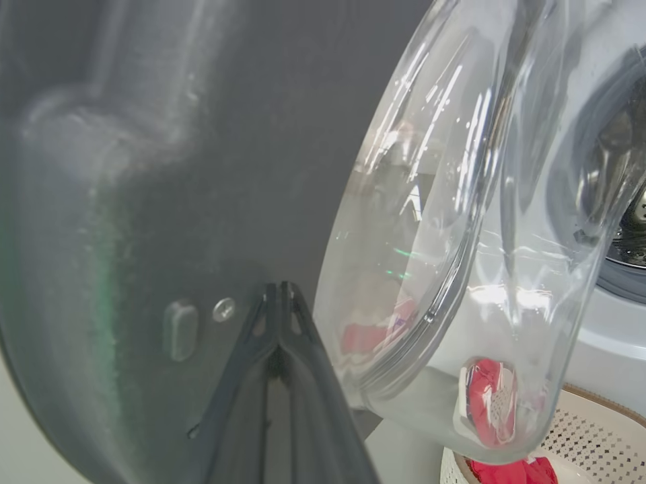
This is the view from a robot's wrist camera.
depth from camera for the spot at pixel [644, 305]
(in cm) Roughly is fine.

About 45cm

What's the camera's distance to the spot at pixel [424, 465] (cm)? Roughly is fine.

About 53cm

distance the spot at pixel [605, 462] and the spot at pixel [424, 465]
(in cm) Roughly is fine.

About 26cm

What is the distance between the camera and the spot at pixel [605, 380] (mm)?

About 496mm

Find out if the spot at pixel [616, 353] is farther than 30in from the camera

No

